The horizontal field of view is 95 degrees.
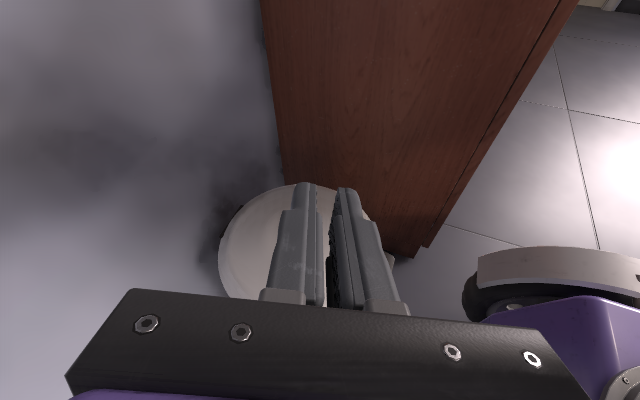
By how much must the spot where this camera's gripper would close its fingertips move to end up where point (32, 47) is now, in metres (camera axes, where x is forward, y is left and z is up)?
(0.069, 0.219, 0.120)

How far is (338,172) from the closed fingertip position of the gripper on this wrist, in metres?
0.530

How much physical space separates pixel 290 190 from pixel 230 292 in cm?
18.8

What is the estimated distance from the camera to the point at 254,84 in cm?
52.9

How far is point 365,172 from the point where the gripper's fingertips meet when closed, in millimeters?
506

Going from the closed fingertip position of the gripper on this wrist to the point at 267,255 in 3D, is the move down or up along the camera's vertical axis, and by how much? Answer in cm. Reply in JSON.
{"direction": "down", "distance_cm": 7.4}

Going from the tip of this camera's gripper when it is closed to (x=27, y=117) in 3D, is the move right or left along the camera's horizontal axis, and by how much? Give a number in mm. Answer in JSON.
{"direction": "left", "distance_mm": 232}

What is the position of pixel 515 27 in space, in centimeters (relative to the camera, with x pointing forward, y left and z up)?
(36.2, -24.1, 21.3)

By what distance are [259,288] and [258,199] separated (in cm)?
15.6

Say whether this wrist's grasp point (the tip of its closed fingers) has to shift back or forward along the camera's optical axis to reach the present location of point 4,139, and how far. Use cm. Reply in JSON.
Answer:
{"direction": "forward", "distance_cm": 6.9}

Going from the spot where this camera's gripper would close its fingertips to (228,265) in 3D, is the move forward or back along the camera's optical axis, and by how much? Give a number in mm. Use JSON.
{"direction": "forward", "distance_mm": 267}

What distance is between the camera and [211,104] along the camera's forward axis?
1.425 ft

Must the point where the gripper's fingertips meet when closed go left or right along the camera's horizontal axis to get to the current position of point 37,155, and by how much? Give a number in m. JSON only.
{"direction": "left", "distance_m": 0.238}

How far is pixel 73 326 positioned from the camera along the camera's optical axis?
0.324 meters

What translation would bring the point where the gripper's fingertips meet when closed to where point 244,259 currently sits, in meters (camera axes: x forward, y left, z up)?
(0.265, 0.109, -0.080)

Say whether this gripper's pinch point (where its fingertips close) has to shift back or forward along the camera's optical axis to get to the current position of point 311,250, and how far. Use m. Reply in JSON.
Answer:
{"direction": "back", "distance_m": 0.054}

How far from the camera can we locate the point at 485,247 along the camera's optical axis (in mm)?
860

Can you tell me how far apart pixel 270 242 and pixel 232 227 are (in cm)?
7.6

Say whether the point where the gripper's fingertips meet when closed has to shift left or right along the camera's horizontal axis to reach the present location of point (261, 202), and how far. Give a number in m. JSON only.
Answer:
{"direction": "left", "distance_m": 0.098}

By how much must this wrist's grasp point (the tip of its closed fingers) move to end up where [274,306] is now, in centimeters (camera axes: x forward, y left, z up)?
(-8.9, 1.1, -1.9)
